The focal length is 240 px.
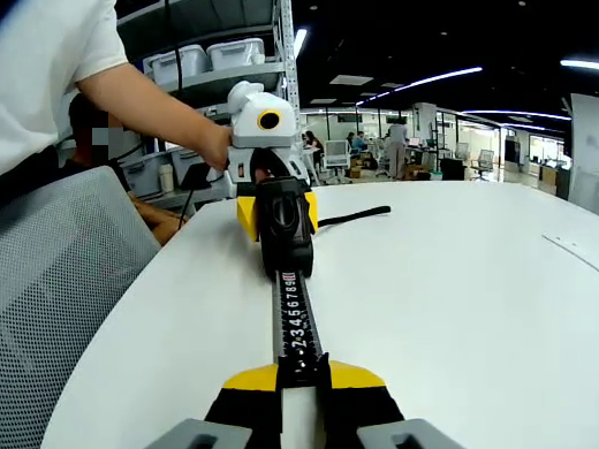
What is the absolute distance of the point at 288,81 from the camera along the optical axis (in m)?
0.917

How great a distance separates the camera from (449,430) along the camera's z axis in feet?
0.212

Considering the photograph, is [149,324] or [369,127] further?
[369,127]

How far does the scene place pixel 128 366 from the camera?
114 millimetres

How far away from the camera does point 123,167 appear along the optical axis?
1154 millimetres

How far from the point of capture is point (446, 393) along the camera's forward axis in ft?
0.279

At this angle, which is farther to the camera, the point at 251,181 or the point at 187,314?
the point at 251,181

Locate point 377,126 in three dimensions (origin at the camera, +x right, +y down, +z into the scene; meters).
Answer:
(1.847, -2.420, 5.358)

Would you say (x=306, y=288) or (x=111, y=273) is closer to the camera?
(x=306, y=288)

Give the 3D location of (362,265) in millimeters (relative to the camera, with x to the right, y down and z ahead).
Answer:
(60, 38, 224)

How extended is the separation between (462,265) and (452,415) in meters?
0.165

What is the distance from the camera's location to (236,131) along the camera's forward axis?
26.7 cm

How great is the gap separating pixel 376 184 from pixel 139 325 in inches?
23.32

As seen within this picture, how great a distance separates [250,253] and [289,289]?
10.7 centimetres

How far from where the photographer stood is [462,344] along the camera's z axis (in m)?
0.113

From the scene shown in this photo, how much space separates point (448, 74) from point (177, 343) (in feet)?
18.005

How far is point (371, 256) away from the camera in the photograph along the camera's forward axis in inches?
9.44

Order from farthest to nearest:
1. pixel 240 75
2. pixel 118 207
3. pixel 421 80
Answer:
1. pixel 421 80
2. pixel 240 75
3. pixel 118 207

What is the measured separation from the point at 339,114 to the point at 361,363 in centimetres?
611.4

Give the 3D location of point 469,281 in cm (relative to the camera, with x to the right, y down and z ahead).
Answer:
(15.0, 4.7, 17.3)

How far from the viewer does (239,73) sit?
88.3cm

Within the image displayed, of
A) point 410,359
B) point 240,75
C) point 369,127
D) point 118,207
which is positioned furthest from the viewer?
point 369,127

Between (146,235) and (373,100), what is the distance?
6248 mm
